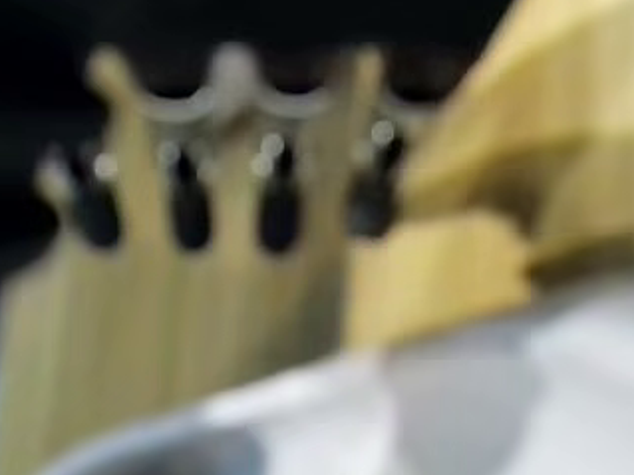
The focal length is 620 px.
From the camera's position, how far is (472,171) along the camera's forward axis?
152mm

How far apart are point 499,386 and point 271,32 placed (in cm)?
7.9

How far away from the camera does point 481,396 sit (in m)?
0.120

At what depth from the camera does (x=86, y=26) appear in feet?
0.191

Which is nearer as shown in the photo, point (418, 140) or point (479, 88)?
point (418, 140)

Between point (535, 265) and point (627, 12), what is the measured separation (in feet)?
0.148

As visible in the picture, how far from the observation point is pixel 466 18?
76 mm

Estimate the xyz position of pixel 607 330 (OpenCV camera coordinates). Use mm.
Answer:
(48, 16, 109)

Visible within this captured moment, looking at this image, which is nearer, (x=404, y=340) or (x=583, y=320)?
(x=583, y=320)

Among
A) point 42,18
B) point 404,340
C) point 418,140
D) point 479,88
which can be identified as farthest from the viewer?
point 479,88

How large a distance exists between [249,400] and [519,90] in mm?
85

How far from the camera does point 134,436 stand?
0.446ft

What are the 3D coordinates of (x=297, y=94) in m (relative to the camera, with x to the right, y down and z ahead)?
(-0.004, -0.022, 0.106)

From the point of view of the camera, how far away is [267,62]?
0.084 meters

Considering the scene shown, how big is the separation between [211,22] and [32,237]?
2.8 cm

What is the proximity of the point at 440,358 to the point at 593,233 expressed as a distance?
34 millimetres

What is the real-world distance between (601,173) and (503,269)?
2.6 centimetres

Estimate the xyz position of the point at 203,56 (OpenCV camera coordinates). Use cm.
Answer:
(-1.2, -1.8, 6.8)

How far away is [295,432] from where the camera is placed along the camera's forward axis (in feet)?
0.444

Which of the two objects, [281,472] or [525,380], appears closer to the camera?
[525,380]

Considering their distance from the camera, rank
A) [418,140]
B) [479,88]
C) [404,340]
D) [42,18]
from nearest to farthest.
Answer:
[42,18], [418,140], [404,340], [479,88]

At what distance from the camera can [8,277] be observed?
0.064 m

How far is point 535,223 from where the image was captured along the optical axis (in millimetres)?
131
